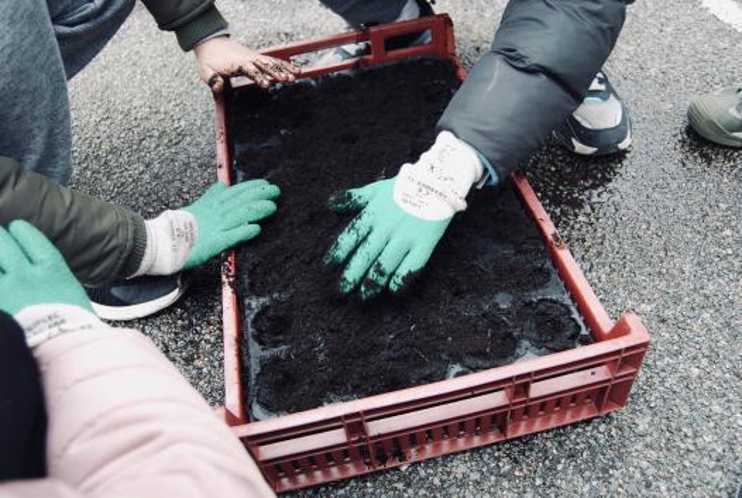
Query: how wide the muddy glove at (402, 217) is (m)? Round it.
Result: 0.11 m.
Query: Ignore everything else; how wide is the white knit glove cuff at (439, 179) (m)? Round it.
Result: 0.08 m.
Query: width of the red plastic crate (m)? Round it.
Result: 0.40 m.
